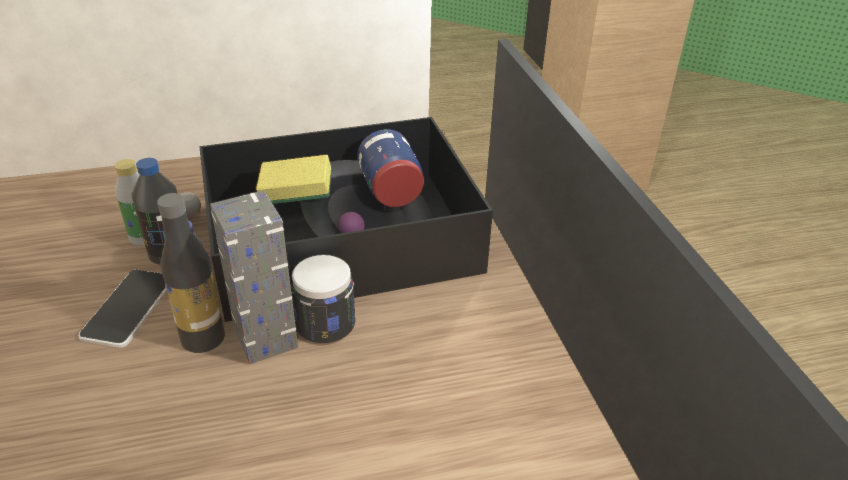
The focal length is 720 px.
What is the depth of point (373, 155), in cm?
113.9
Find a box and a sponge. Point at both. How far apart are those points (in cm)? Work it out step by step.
Box: pixel (256, 274), depth: about 88.4 cm
Sponge: pixel (296, 179), depth: about 110.1 cm
Difference in the image plane: about 13.5 cm
Depth difference = 110.1 - 88.4 = 21.7 cm
Total distance = sqrt(difference in the image plane^2 + depth difference^2) = sqrt(13.5^2 + 21.7^2) = 25.6 cm
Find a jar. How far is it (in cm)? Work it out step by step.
Location: (390, 168)
Edge pixels: (372, 133), (408, 203)
Size in pixels = sqrt((408 - 372)^2 + (203 - 133)^2) = 79 px
Real size: about 12.9 cm
Distance = focal length * real size / size in pixels = 720 * 12.9 / 79 = 117.6 cm
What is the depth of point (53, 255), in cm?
113.9
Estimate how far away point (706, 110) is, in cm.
323.7
